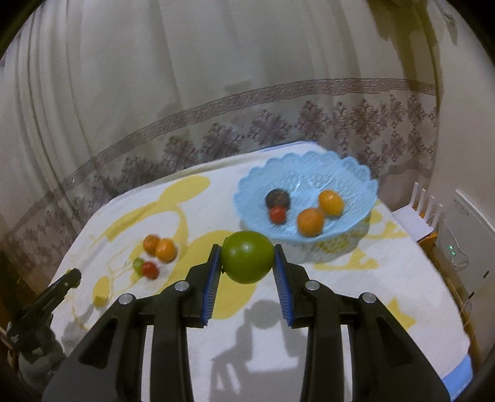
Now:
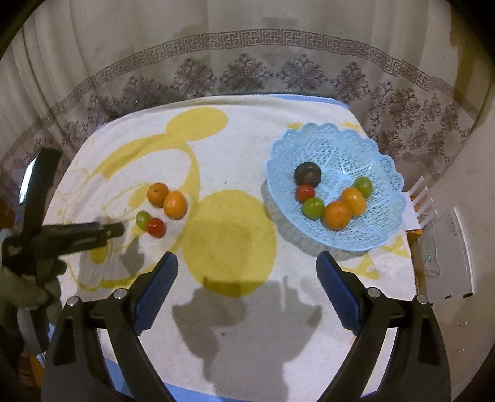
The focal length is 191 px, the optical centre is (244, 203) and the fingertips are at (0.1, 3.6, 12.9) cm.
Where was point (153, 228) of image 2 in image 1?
[146, 269]
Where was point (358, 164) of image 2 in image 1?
[326, 178]
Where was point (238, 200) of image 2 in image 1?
[220, 237]
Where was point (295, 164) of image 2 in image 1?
[265, 194]
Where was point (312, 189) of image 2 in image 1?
[285, 210]
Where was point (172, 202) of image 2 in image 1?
[162, 247]
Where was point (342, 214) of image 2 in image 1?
[312, 217]
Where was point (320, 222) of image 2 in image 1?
[297, 234]
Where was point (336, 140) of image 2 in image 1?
[300, 165]
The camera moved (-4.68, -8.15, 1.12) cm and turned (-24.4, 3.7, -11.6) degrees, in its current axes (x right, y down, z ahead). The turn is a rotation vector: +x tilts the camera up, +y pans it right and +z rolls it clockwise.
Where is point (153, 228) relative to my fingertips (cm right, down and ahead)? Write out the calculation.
Match in image 1: (146, 269)
Lens distortion: too large to triangulate
Depth ≈ 25.5 cm
Right of the camera ≈ -13.4 cm
Down from the camera ≈ 3.7 cm
From the fingertips = (right, down, depth) − fingertips = (-13.4, 3.7, 25.5) − (0.1, 3.6, 12.9) = (-13.5, 0.1, 12.6) cm
Between the fingers? no
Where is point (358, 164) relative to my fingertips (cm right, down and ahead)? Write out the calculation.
Match in image 1: (326, 178)
Lens distortion: too large to triangulate
Depth ≈ 28.3 cm
Right of the camera ≈ 19.6 cm
Down from the camera ≈ -6.7 cm
From the fingertips = (right, down, depth) − fingertips = (19.6, -6.7, 28.3) − (0.1, 3.6, 12.9) = (19.5, -10.3, 15.4) cm
Between the fingers? no
